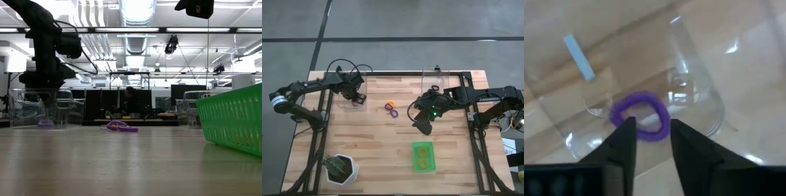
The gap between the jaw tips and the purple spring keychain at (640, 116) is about 67 millimeters.
